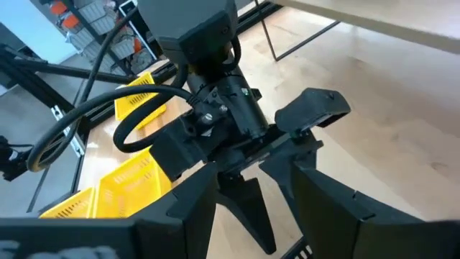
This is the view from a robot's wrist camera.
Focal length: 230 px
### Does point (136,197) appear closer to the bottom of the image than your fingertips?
Yes.

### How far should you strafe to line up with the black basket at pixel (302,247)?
6.1 cm right.

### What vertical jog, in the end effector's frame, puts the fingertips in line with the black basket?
13.5 cm down.

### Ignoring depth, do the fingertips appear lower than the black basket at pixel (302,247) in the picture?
No.

